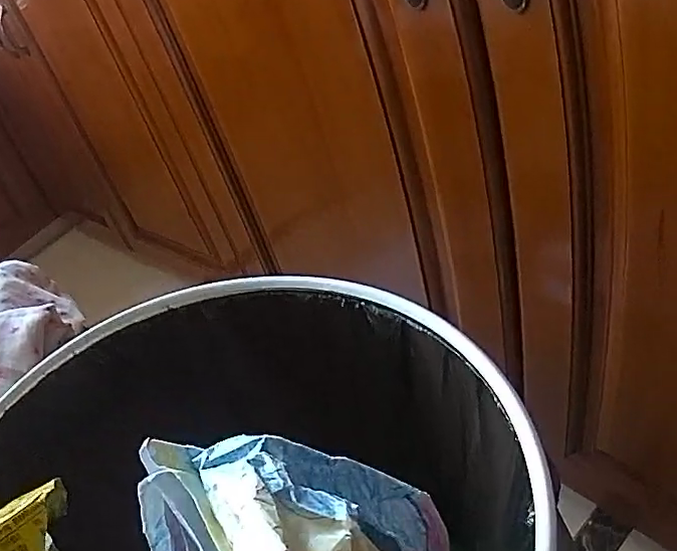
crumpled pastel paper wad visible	Yes
